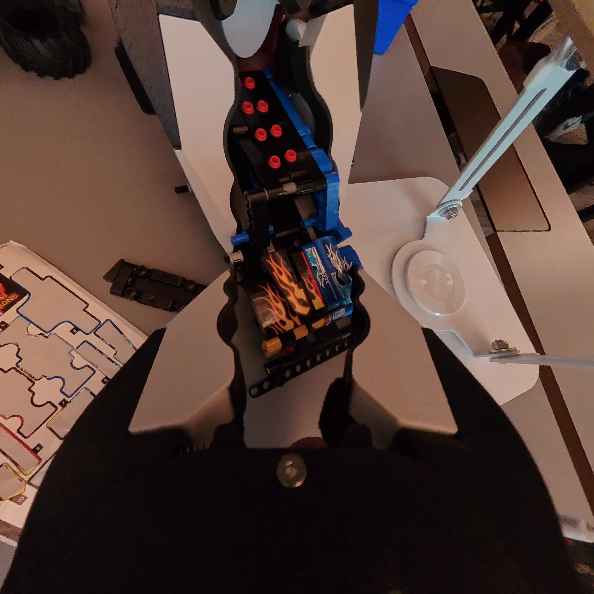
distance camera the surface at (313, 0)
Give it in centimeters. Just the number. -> 10.5
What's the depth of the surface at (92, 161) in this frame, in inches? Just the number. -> 7.3
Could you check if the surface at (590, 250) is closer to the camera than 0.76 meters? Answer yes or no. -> Yes.
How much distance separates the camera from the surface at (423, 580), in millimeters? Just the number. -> 38
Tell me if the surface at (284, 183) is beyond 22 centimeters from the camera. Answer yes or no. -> No.
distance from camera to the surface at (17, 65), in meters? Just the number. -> 0.191
